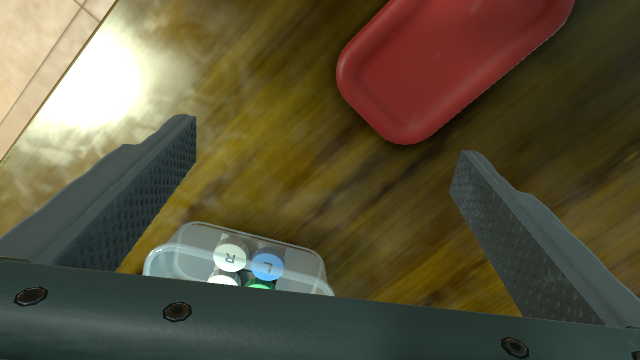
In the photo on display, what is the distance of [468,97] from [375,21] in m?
0.092

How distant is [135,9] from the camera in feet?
1.044

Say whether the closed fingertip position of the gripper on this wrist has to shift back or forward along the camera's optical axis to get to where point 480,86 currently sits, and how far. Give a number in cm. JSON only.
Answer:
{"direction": "forward", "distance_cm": 10.8}

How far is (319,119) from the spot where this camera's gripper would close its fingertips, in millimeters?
148

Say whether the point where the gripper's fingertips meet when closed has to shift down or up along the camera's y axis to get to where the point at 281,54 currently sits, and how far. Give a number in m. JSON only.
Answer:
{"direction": "up", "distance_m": 0.087}

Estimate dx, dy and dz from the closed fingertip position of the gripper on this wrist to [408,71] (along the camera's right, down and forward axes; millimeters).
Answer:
(64, -70, 110)

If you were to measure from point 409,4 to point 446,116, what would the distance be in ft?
0.291

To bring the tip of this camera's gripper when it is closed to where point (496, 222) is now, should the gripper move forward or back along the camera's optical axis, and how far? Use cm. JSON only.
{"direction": "back", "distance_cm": 4.8}

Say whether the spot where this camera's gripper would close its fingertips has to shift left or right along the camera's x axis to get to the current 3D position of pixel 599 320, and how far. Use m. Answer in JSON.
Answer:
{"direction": "right", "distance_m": 0.064}

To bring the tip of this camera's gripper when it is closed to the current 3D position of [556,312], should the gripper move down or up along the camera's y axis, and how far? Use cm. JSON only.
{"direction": "down", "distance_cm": 5.0}

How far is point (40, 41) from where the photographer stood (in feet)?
3.484

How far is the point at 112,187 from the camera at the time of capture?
0.127m

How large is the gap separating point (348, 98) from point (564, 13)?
0.526 feet

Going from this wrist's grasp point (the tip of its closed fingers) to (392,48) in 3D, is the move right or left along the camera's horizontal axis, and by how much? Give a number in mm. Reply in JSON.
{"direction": "right", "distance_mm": 50}

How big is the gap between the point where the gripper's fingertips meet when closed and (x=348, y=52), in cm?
13.3

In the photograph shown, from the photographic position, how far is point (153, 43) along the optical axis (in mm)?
328

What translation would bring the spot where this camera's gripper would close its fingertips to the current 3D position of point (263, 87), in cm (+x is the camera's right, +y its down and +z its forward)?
(-5.0, -6.3, 13.3)

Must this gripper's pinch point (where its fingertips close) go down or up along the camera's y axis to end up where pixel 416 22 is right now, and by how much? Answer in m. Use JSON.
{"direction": "up", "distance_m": 0.102}

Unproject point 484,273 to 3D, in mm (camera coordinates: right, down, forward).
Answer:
(162, 92, 411)

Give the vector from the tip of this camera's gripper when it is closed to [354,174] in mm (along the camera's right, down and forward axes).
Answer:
(27, 7, 162)
